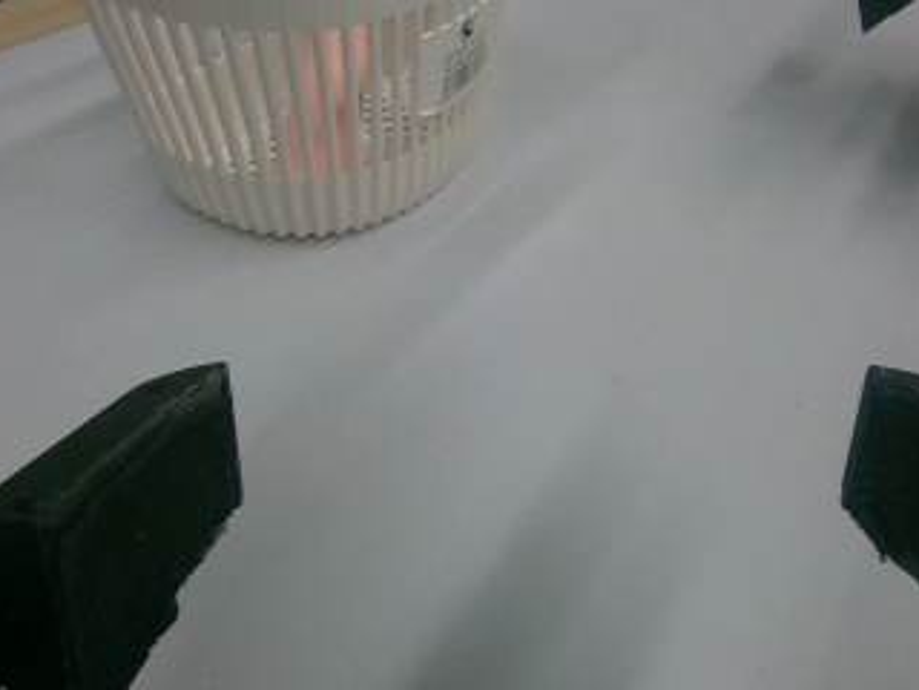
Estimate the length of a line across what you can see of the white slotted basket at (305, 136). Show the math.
Actual size ≈ 12.8 cm
Edge pixels: (136, 117), (483, 117)
Size in the image = 483 - 136 = 347 px
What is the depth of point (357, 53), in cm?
19.0
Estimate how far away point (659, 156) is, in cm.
30.3
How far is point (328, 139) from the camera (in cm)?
20.5
